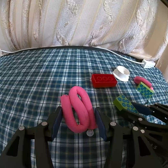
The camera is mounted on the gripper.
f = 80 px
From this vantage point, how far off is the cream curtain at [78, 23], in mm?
299 millimeters

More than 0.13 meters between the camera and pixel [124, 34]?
Yes

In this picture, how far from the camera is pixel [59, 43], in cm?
37.3 centimeters

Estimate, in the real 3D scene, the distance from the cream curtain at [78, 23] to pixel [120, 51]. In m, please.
0.266 meters

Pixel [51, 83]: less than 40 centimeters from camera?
Yes

